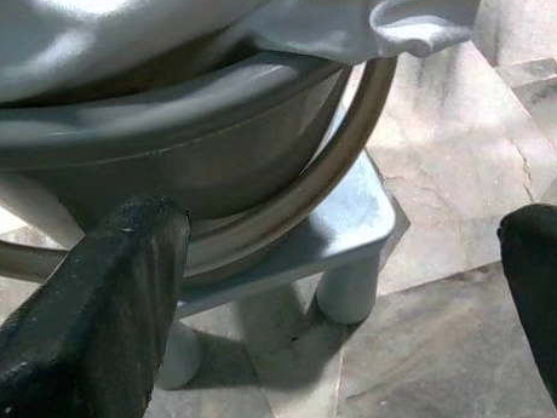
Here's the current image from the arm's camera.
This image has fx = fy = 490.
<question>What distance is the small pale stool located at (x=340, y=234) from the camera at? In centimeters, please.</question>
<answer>43.1 cm</answer>
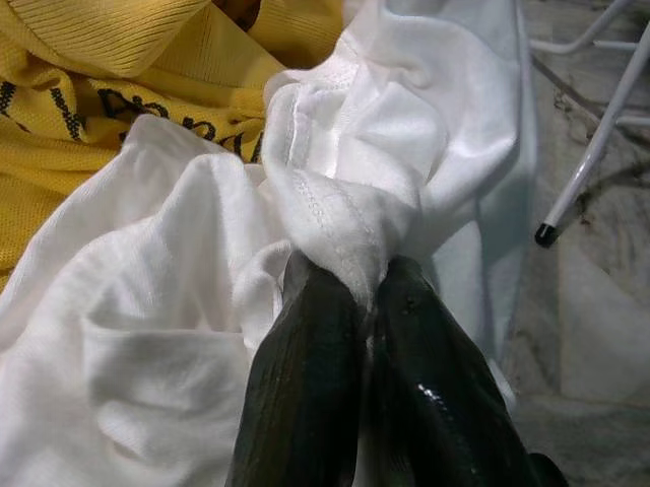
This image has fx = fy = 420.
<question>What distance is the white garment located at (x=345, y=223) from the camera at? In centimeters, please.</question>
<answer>7.5 cm</answer>
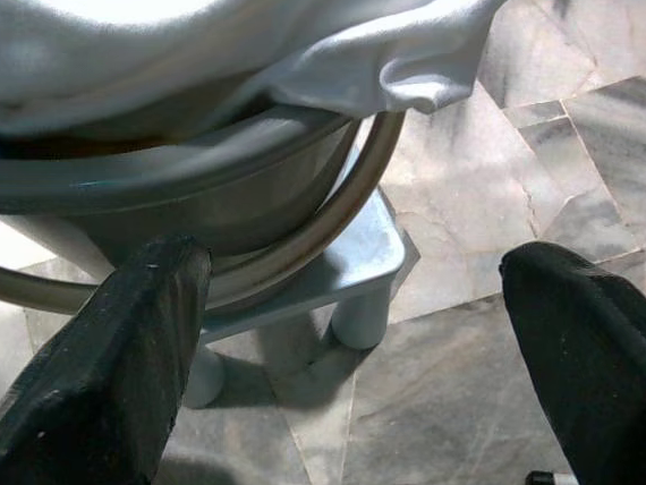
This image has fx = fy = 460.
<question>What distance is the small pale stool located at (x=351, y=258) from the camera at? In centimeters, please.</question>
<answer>43.7 cm</answer>
